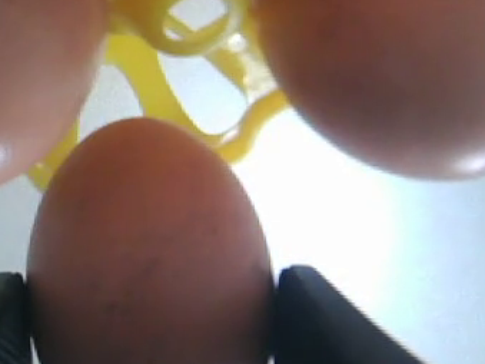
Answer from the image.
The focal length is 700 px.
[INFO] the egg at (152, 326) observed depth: 10 centimeters.
